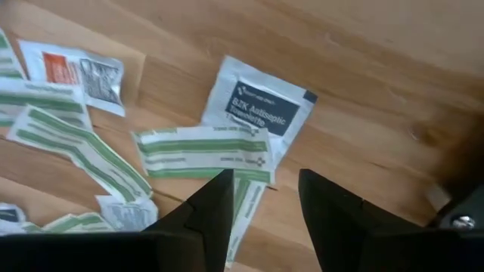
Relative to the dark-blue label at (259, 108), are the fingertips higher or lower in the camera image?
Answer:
lower
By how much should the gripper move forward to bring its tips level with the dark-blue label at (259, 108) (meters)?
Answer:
0.032
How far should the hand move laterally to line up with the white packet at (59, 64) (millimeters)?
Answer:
114 to the left
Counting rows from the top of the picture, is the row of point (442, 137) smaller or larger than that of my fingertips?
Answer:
smaller
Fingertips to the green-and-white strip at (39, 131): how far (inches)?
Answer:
6.0
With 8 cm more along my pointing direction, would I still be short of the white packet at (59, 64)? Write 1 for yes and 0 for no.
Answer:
0
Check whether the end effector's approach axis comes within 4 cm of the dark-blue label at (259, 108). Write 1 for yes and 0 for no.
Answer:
1
